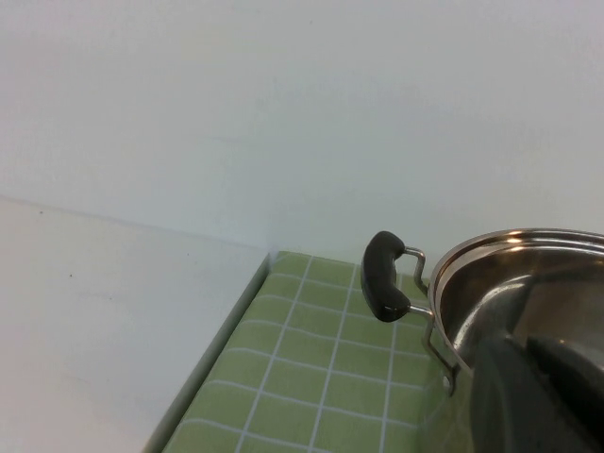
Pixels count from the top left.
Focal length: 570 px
I'd like the distance from the camera to point x=41, y=119. Answer: approx. 68.3 centimeters
Find the distance between point x=158, y=242 and the camera. Answer: approx. 71.8 centimeters
Camera distance of point x=143, y=216? Answer: approx. 71.1 centimeters
Camera distance of point x=270, y=397? Answer: approx. 47.8 centimeters
closest to cam between point x=402, y=224 and point x=461, y=328? Answer: point x=461, y=328
Give me the depth of point x=112, y=376. Answer: approx. 50.0 centimeters
